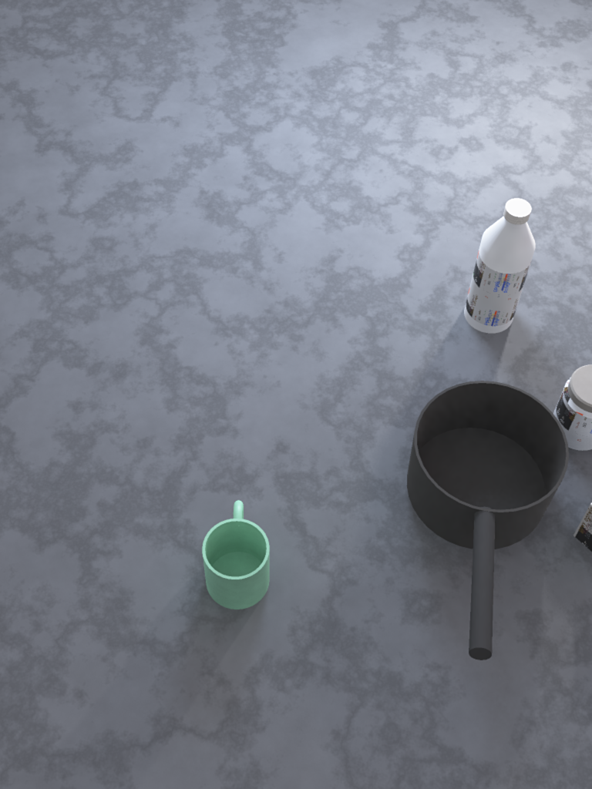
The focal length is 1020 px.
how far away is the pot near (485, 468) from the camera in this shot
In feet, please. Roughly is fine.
In this image, the depth of the pot near (485, 468) is roughly 4ft.
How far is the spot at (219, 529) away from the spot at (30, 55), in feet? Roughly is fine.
A string stretched from the spot at (219, 529) to the spot at (30, 55) would measure 3ft.
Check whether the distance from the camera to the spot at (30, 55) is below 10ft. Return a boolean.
True
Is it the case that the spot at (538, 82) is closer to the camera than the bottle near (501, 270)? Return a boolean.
False
